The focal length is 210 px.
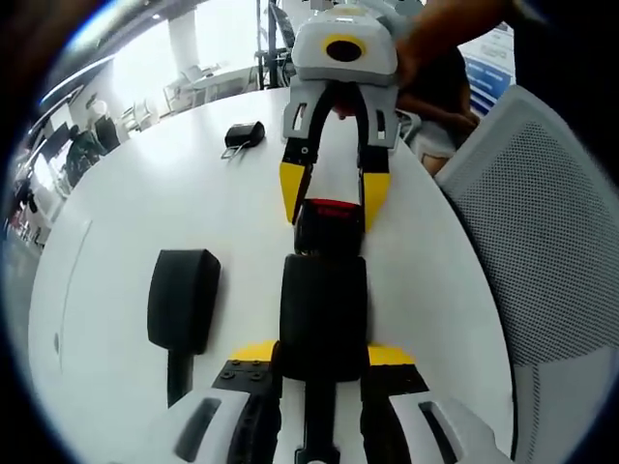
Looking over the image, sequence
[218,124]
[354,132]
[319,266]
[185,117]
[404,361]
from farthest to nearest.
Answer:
[185,117] → [218,124] → [354,132] → [319,266] → [404,361]

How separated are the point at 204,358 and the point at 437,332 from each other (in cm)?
16.7

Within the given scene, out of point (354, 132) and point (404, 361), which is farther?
point (354, 132)

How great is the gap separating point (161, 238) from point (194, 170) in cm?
10.9

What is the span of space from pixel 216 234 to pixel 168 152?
0.850 feet

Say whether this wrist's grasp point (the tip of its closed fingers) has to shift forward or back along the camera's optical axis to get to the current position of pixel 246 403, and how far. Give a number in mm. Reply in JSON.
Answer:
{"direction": "back", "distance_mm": 66}

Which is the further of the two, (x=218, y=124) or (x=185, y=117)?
(x=185, y=117)

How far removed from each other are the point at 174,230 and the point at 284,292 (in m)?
0.146

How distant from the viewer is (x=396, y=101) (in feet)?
0.438

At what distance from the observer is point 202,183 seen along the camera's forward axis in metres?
0.206

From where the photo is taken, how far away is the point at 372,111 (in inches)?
5.38

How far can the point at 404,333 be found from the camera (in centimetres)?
12.3

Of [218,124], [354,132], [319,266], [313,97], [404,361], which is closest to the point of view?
[404,361]

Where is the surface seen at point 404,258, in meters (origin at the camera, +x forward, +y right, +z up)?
(0.154, 0.069, -0.010)

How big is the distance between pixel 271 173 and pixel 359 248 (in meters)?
0.127

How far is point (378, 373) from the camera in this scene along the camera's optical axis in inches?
2.85

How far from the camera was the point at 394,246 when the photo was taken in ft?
0.526

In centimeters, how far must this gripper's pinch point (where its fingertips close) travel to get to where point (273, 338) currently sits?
3.4

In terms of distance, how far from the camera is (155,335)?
96 mm

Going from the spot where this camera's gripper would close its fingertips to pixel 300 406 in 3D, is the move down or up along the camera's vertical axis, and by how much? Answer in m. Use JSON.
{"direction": "down", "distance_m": 0.040}

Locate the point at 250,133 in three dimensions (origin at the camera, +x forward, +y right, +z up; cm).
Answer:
(23.1, -9.1, 14.9)

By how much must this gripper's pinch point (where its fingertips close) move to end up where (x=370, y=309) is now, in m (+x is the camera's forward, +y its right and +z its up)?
(0.017, 0.032, 0.015)

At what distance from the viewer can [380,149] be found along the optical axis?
144mm

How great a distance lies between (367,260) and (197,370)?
0.497 feet

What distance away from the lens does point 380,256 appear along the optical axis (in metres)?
0.155

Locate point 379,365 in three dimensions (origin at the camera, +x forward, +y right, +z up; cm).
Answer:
(7.8, 2.7, -5.4)

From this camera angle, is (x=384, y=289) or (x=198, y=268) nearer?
(x=198, y=268)
